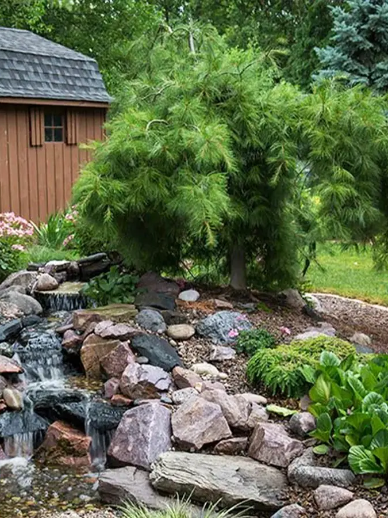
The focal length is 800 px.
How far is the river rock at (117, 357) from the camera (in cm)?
608.6
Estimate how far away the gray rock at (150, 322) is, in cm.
656.2
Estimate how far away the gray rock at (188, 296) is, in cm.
715.6
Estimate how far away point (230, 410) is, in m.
5.180
